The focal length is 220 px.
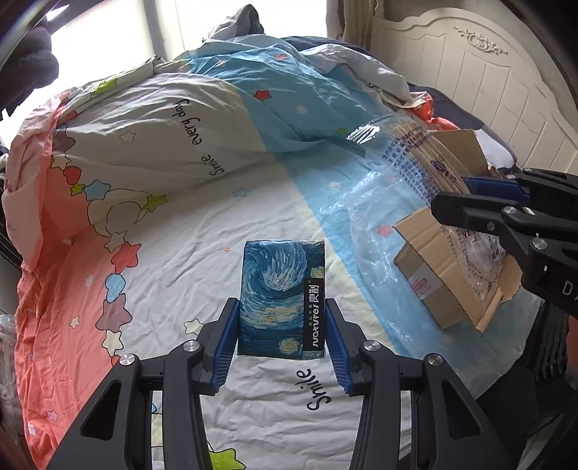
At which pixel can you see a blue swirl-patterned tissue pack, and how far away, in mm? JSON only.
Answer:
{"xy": [283, 296], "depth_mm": 110}

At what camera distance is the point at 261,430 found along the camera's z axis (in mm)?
224

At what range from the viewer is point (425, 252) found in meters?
0.177

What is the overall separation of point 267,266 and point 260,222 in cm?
30.0

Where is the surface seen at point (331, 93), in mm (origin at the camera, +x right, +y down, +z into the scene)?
(123, -366, 432)

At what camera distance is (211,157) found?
0.426 metres

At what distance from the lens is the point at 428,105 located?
19.09 inches

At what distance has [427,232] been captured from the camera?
0.622ft

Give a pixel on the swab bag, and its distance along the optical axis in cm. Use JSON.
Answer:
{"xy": [415, 159], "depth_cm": 9.8}

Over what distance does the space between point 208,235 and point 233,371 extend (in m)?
0.243

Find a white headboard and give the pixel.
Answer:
[487, 72]

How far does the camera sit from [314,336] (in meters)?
0.103

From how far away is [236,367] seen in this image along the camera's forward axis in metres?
0.274

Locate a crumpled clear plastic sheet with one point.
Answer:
[365,217]

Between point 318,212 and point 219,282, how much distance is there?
0.221 metres

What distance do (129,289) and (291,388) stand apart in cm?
32.9

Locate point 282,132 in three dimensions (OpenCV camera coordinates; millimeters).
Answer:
(5, -252, 448)

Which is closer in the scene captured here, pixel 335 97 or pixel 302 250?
pixel 302 250

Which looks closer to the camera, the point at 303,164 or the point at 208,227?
the point at 208,227

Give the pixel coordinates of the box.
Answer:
(433,274)

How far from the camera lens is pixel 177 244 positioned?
392 mm
